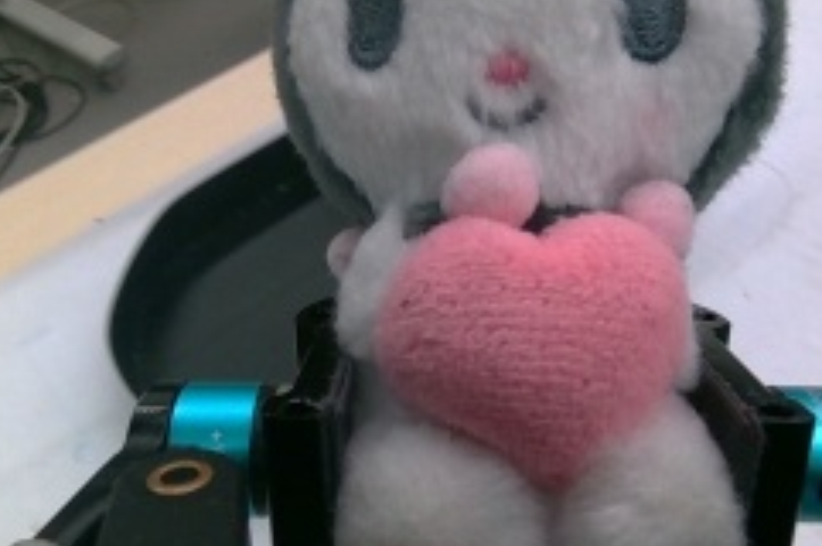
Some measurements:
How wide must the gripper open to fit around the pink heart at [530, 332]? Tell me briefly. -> Best guess: 2.2 cm.
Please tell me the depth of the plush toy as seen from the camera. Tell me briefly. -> 6.1 cm, roughly.
